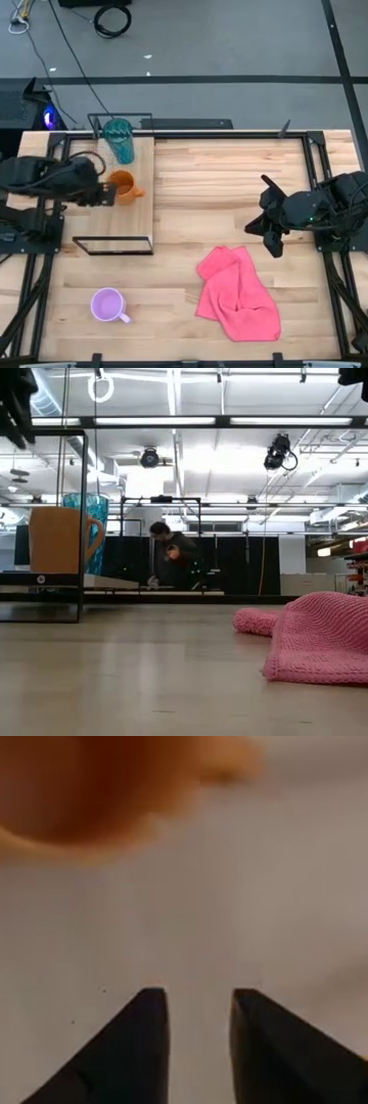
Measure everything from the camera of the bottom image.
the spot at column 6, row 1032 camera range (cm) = 26
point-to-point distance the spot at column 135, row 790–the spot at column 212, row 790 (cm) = 13
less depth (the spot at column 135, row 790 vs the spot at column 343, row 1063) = spot at column 343, row 1063
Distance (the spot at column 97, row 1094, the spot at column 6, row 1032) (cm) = 21
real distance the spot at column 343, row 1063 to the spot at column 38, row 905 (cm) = 21
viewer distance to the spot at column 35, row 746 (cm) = 27
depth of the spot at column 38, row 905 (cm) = 27
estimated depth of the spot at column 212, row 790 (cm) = 36
